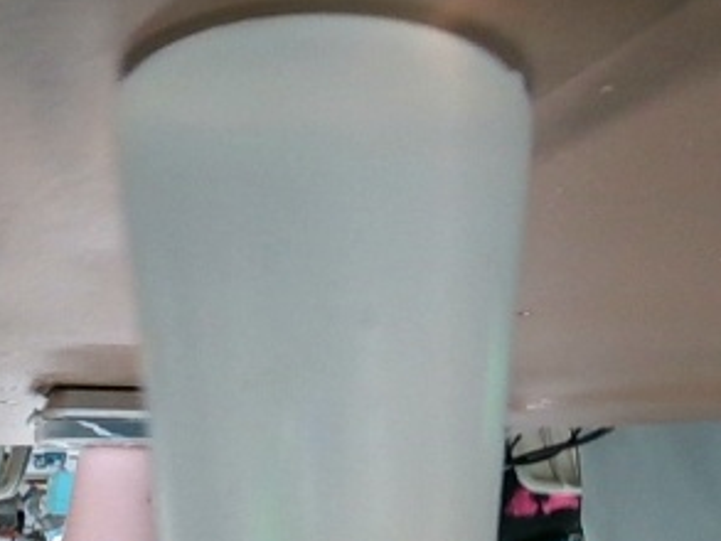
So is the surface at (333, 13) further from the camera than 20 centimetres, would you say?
no
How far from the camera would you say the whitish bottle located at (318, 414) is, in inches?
about 5.5 inches
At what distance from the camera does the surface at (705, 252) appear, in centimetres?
about 28.2 centimetres
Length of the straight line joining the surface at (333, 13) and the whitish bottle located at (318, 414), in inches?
about 2.3 inches
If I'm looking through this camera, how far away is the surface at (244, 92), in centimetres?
about 13.9 centimetres
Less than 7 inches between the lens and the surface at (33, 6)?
yes
